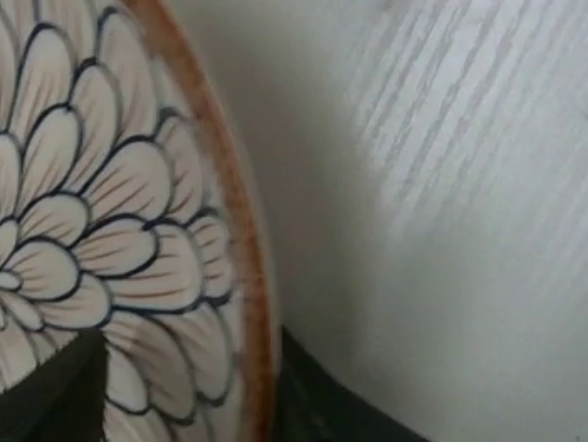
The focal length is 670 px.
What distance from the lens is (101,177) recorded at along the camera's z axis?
0.147m

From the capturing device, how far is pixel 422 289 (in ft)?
0.462

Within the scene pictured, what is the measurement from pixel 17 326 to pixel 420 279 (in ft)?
0.329

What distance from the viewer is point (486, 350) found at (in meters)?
0.137

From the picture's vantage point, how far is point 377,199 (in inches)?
5.62

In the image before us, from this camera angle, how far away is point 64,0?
5.43 inches

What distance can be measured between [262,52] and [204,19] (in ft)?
0.057

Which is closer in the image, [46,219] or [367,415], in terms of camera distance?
[367,415]

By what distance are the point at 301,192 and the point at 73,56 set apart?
58mm

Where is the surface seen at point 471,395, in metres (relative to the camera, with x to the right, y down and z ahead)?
(0.036, 0.036, 0.139)

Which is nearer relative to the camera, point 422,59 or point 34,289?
point 422,59

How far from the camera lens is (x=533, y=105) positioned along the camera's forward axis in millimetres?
130

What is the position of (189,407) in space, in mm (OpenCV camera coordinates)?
(-23, 40, 140)

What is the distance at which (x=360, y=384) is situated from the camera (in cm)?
14.9

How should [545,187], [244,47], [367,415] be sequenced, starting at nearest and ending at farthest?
[367,415], [545,187], [244,47]

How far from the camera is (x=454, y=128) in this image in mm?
135

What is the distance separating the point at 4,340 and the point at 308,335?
0.080 meters

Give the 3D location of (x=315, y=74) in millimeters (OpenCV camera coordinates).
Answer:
(4, -31, 146)

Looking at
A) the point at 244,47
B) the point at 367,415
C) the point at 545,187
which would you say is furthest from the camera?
the point at 244,47

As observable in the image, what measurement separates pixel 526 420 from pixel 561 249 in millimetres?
35

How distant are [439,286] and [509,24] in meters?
0.051

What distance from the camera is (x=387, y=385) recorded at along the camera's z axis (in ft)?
0.479

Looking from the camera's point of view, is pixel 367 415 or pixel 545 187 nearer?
pixel 367 415
